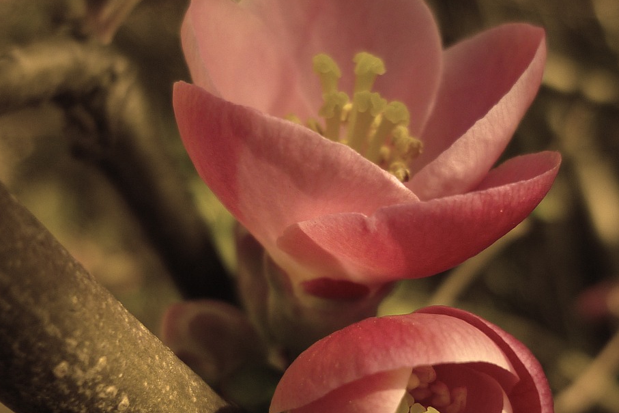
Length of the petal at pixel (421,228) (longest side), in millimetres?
23 mm
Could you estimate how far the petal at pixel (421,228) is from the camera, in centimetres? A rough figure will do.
10 cm
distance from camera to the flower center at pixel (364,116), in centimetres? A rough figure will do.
13 cm
